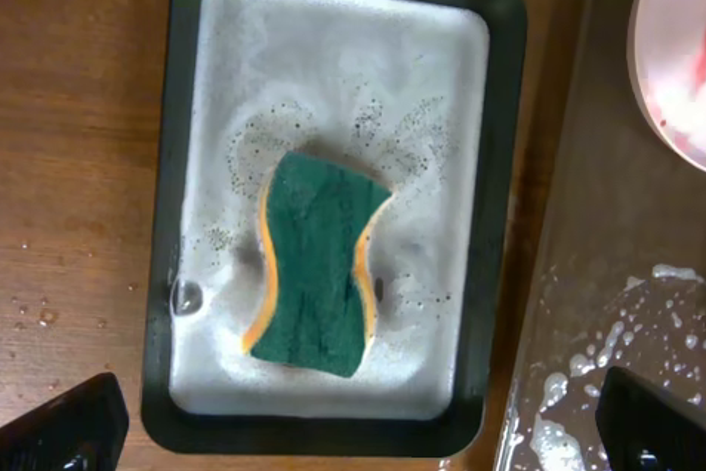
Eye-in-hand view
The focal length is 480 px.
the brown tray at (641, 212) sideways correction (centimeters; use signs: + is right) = +19
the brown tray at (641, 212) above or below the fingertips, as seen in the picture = above
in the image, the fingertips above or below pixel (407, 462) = above
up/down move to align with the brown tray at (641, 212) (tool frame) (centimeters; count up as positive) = -6
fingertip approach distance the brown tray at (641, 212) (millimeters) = 226
